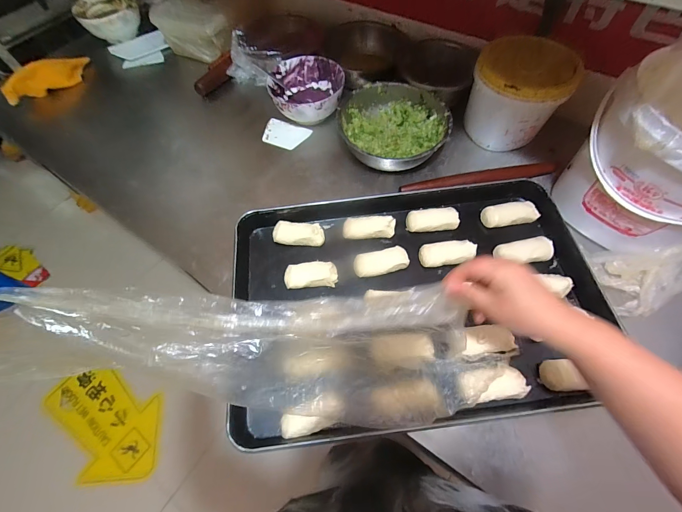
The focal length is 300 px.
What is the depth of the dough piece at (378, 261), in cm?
54.8
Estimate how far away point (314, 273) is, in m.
0.533
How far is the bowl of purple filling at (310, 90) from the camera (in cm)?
74.2
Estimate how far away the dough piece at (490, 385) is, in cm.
44.9
